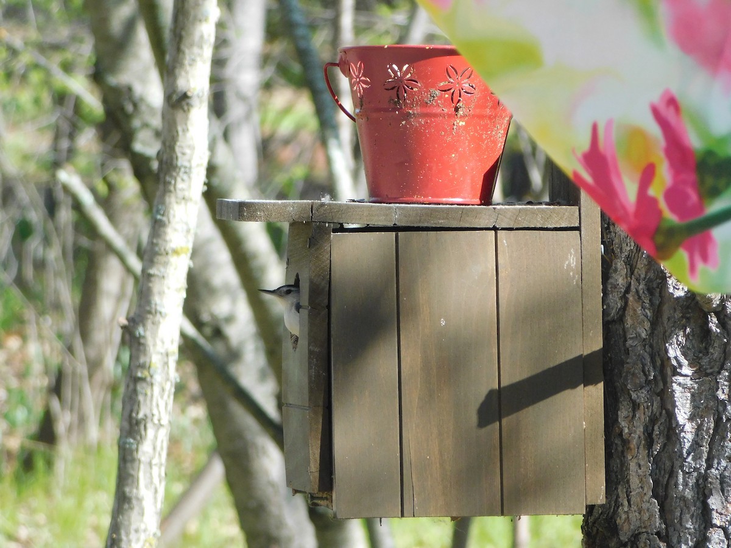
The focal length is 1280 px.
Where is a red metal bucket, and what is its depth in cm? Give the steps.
Position in the image: (424, 124)
Endpoints: (355, 47), (490, 203)
Size in the image = √((490 − 355)² + (203 − 47)²) = 206 px
True size ≈ 19.0 cm
Depth = focal length × true size ÷ size in the image = 1280 × 19.0 ÷ 206 = 118.1 cm
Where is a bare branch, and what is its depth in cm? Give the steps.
Position in the image: (186, 323)
Endpoints: (58, 169), (282, 448)
Size in the image = √((282 − 58)² + (448 − 169)²) = 358 px
True size ≈ 46.5 cm
Depth = focal length × true size ÷ size in the image = 1280 × 46.5 ÷ 358 = 166.3 cm
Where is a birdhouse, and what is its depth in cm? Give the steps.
Position in the image: (443, 355)
Endpoints: (220, 201), (603, 470)
Size in the image = √((603 − 220)² + (470 − 201)²) = 468 px
True size ≈ 42.4 cm
Depth = focal length × true size ÷ size in the image = 1280 × 42.4 ÷ 468 = 116.0 cm
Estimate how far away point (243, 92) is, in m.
2.428
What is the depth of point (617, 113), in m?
0.892
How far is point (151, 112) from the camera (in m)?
1.731
